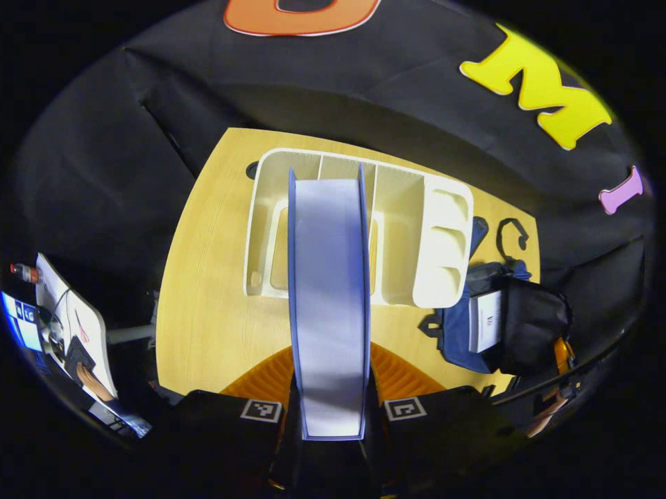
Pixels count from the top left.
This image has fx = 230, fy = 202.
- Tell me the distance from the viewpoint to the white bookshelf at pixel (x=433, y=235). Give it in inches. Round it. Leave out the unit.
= 11
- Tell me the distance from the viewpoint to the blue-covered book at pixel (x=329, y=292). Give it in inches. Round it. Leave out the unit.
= 4
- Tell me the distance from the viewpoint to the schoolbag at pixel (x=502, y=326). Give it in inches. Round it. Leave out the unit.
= 15
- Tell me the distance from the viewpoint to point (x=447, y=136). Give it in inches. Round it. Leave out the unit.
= 14
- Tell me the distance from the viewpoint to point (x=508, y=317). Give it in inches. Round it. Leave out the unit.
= 15
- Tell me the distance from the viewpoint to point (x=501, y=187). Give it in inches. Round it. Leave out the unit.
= 18
